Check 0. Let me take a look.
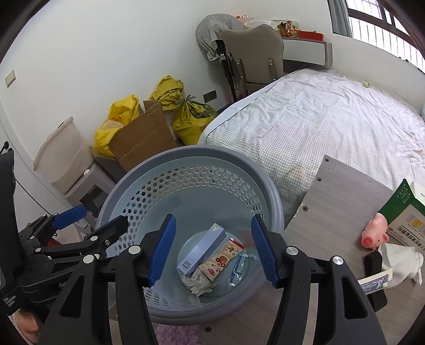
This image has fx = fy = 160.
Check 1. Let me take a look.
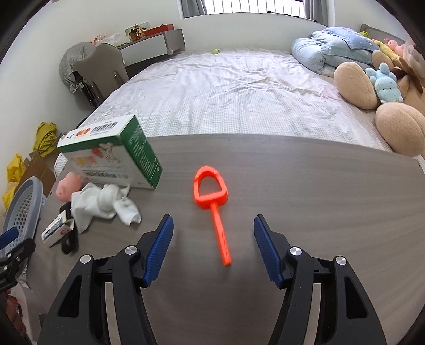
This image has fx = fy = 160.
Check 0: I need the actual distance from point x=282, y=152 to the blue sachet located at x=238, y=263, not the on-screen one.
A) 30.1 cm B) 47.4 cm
A) 30.1 cm
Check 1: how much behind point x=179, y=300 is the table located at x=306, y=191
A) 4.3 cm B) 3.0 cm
A) 4.3 cm
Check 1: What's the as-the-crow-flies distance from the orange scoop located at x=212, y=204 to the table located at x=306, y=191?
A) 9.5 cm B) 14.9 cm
A) 9.5 cm
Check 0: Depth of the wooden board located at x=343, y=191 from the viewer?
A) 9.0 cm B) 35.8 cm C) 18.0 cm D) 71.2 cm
C) 18.0 cm
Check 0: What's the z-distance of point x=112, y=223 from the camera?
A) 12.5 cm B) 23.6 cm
A) 12.5 cm
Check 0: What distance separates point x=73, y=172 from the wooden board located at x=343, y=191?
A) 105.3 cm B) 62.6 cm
A) 105.3 cm
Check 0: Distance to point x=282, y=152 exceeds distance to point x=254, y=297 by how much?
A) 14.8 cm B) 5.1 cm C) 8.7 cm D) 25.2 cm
D) 25.2 cm
